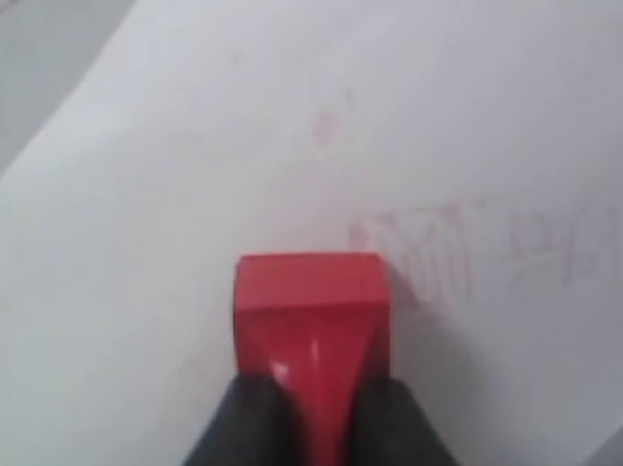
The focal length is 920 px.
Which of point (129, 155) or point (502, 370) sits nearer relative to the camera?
point (129, 155)

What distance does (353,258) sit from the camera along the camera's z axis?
128mm

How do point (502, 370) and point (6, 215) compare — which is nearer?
point (6, 215)

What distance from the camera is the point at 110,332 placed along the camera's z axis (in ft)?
0.496

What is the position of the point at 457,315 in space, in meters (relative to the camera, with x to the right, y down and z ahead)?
(0.025, 0.014, 0.159)

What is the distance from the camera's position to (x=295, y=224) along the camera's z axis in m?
0.150

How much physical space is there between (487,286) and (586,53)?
0.042 meters

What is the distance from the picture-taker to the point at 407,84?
14.5 centimetres

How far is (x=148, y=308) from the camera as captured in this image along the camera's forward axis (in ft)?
0.494

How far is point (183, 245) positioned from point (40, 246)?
0.88 inches

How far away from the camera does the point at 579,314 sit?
0.535ft

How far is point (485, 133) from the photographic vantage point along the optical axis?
149 mm

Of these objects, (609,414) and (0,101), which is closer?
(0,101)

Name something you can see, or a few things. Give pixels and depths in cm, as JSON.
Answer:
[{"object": "white paper", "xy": [459, 56], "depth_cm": 14.5}, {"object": "red stamp", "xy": [312, 299], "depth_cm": 11.5}]

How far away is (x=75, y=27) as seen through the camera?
5.32 inches

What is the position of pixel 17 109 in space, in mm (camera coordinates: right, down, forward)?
(-44, -19, 138)

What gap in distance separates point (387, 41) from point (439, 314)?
0.048 metres

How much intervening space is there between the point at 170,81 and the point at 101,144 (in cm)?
1.4
